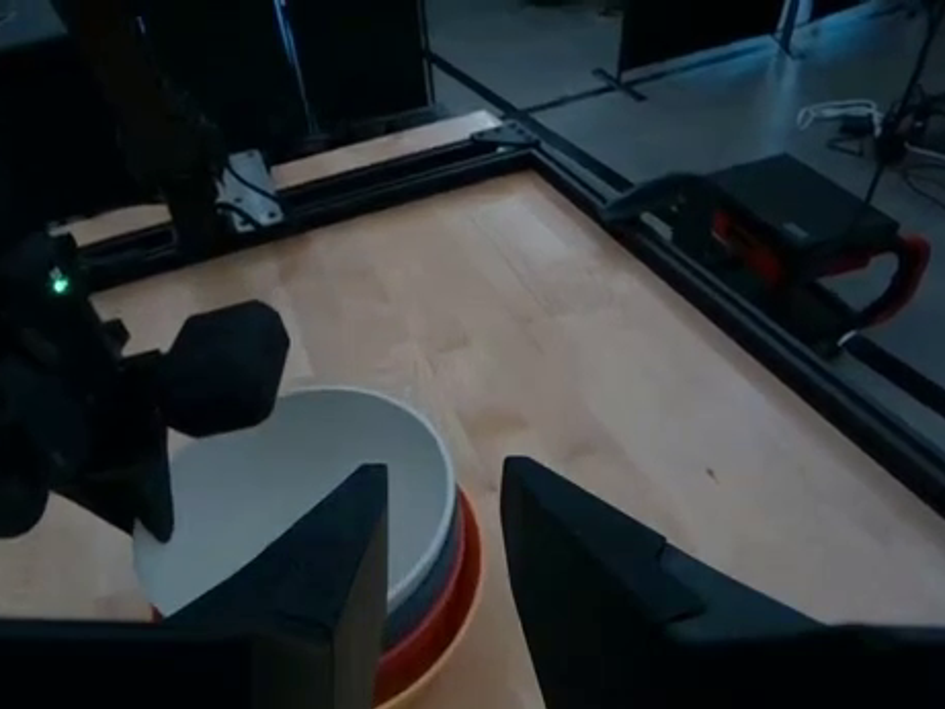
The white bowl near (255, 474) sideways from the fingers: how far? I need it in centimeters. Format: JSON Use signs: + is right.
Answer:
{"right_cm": -7.4}
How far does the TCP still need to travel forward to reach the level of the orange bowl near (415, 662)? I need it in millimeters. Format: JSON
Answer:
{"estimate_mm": 127}
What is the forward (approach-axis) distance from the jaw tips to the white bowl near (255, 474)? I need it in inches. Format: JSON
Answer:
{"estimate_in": 8.4}
